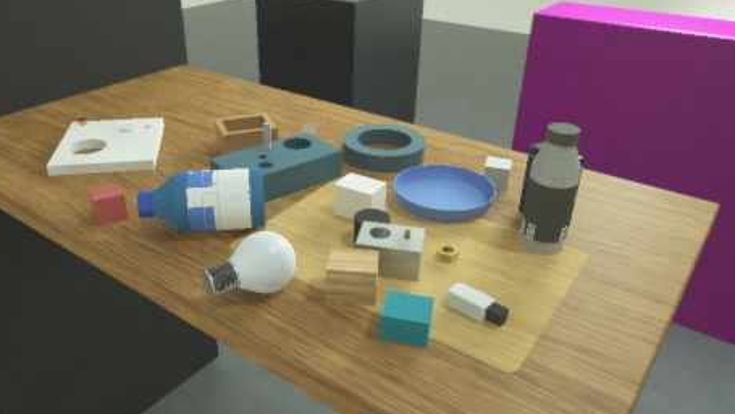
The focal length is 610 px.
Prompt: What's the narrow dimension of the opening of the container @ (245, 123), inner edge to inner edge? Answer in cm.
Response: ~4.8cm

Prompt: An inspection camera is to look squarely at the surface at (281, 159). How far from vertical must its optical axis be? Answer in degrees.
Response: ~1 degree

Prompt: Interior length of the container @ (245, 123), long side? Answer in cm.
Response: ~6.0cm

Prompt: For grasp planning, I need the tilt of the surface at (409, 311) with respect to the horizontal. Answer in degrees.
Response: ~1 degree

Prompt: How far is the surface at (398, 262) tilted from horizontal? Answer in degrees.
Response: ~90 degrees

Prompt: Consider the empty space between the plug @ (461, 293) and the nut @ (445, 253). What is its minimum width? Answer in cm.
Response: ~5.3cm

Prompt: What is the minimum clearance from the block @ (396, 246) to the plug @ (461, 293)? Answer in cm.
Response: ~3.9cm

